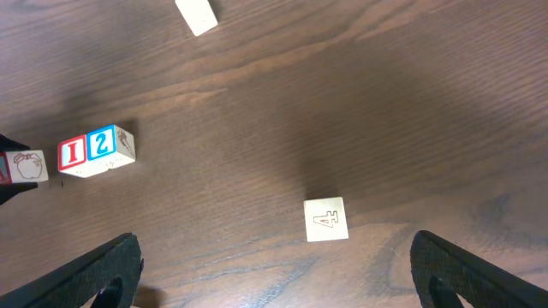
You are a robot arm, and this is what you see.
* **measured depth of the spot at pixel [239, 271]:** 0.232 metres.
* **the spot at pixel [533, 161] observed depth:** 0.220 metres.
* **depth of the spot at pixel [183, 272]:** 0.239 metres.
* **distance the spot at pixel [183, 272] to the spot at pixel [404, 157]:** 0.214 metres.
